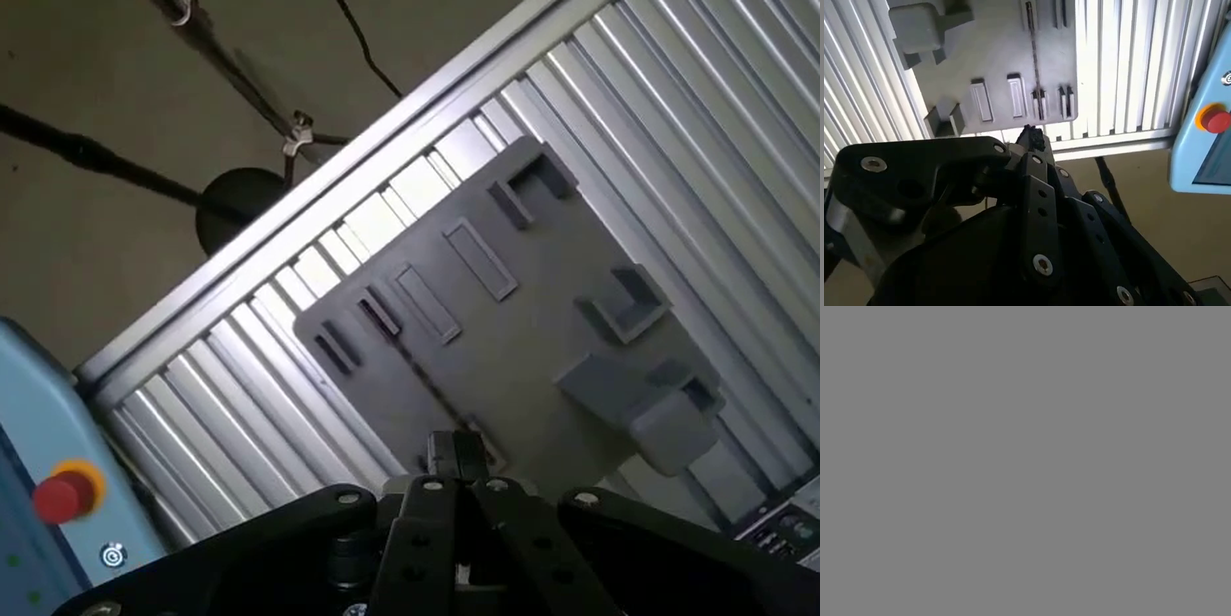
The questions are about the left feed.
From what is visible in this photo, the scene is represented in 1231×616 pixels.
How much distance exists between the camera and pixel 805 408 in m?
0.355

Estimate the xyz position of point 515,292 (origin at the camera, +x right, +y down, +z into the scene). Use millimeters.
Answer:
(70, -11, 349)

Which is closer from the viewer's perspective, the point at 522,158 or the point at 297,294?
the point at 522,158

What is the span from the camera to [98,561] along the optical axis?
1.087ft

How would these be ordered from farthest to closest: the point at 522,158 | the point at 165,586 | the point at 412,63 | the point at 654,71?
the point at 412,63 → the point at 654,71 → the point at 522,158 → the point at 165,586

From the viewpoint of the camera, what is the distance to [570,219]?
34.8 cm

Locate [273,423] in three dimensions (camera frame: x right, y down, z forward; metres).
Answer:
(-0.095, 0.080, 0.365)

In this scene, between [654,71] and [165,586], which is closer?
[165,586]

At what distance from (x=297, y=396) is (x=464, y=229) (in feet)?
0.527

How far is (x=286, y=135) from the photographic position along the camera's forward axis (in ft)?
2.554

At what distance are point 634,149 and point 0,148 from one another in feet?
4.316

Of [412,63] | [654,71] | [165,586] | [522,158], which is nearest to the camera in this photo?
[165,586]

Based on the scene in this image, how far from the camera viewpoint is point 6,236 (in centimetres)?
113.8

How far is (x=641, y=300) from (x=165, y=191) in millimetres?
708

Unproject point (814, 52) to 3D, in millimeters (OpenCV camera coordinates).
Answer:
(267, -168, 342)

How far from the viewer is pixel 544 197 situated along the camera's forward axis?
1.138 feet

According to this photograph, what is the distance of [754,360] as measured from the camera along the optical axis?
0.355 m

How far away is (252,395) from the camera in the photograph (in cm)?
36.5

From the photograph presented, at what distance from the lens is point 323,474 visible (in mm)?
366

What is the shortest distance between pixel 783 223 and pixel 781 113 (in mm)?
73

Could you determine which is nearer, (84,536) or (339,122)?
(84,536)

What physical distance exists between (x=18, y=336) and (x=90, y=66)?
1.067m

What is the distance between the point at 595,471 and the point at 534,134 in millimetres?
233
